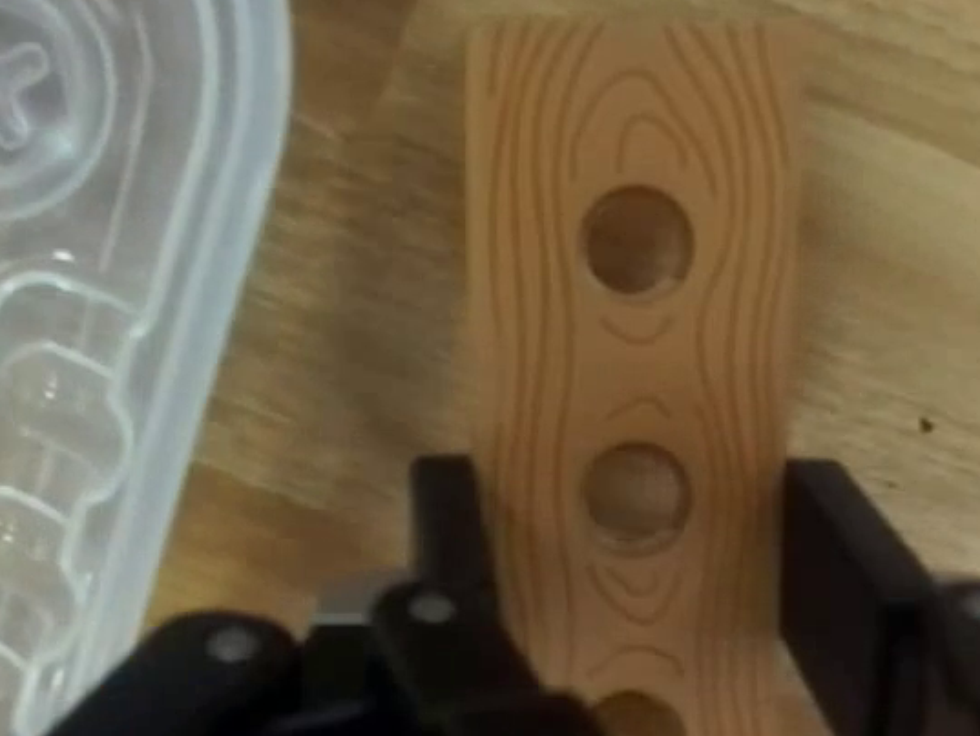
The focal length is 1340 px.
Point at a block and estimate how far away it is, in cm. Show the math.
Pixel: (639, 368)
Opposite edges: (468, 426), (785, 426)
Apparent size = 785 - 468 = 317 px
True size ≈ 3.9 cm
Depth = focal length × true size / apparent size = 1340 × 3.9 / 317 = 16.5 cm
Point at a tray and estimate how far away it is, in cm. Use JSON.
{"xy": [238, 141], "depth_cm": 17.8}
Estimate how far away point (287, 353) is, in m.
0.183
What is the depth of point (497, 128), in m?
0.156
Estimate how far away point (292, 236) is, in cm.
18.0
